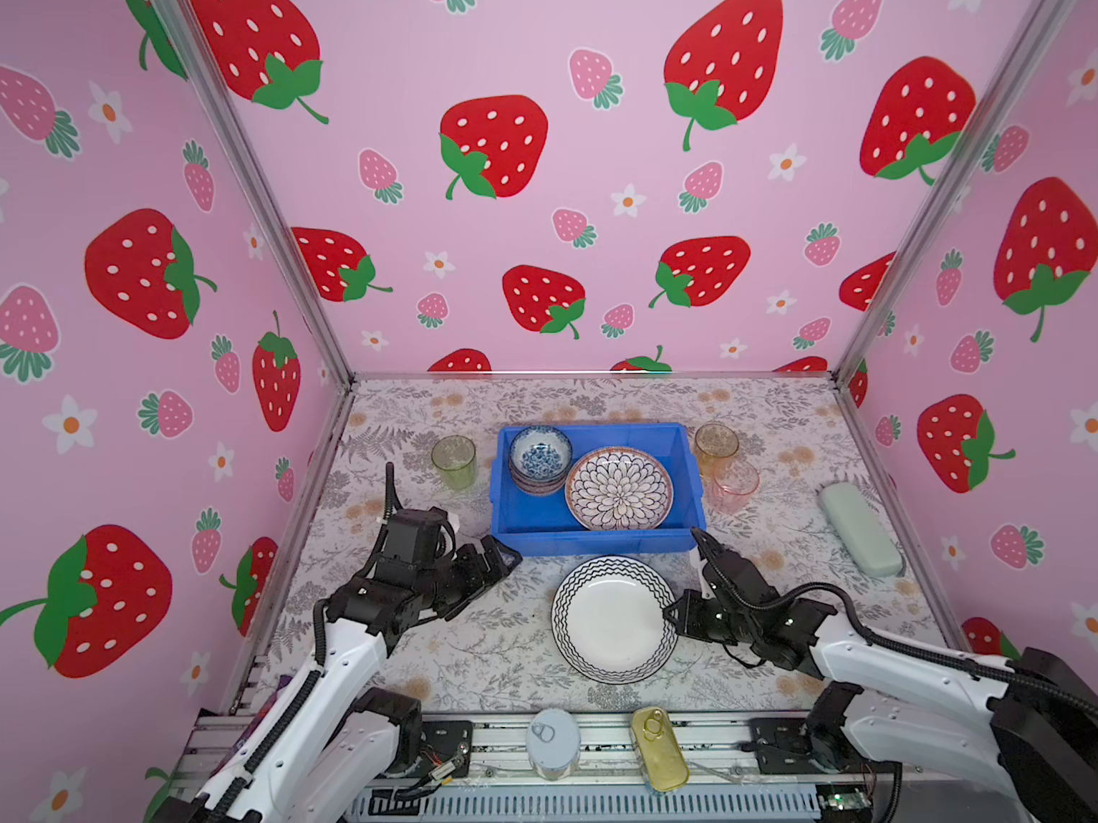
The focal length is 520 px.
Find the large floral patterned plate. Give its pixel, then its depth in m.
(611, 489), 1.027 m
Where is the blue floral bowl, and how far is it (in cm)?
(540, 453), 100.8 cm
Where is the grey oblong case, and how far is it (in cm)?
(845, 506), 98.2 cm
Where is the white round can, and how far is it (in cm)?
(554, 736), 71.7 cm
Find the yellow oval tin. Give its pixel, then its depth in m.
(668, 771), 0.696 m
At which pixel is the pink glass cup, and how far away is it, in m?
(734, 484), 1.036 m
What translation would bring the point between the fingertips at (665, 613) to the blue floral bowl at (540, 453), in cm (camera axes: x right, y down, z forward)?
-21.2, -25.5, 15.0
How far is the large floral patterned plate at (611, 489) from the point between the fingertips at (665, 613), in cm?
26.0
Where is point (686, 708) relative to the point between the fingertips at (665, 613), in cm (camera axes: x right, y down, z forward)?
2.1, 12.2, -6.2
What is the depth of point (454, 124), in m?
0.86
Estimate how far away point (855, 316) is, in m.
1.15
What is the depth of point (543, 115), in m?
0.85
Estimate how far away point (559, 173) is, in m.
0.92
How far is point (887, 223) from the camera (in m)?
0.99
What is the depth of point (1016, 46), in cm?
76.0
